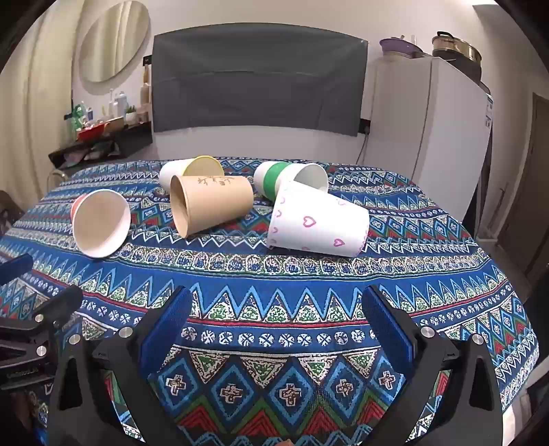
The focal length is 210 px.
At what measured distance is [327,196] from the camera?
19.4 cm

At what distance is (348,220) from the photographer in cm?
18.4

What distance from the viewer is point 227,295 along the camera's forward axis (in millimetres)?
168

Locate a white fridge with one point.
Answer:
(428, 137)

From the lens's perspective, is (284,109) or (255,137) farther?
(255,137)

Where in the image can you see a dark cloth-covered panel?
(257,82)

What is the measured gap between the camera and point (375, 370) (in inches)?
4.48

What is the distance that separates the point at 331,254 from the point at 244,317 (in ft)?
0.386

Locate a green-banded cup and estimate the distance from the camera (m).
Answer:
(275, 178), 0.264 m

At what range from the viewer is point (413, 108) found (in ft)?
2.059

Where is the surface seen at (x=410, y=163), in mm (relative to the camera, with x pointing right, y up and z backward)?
(571, 268, -711)

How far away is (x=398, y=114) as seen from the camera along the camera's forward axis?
29.30 inches

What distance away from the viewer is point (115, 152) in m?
0.793

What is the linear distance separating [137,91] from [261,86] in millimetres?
710

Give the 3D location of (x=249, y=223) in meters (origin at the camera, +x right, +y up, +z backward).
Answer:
(-0.029, 0.006, -0.262)

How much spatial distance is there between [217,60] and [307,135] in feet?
2.082

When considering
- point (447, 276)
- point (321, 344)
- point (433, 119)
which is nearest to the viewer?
point (321, 344)

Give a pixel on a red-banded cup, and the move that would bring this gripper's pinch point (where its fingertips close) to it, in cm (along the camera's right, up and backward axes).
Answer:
(101, 223), offset (-19.5, 4.2, -5.2)

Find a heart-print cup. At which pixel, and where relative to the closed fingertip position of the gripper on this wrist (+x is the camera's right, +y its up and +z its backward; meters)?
[318, 219], offset (0.039, 0.044, -0.053)

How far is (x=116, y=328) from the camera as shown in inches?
4.81

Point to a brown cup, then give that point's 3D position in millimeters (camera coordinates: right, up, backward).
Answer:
[209,202], at (-65, 26, -208)

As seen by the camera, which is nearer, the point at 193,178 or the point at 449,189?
the point at 193,178

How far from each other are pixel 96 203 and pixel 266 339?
0.698 ft
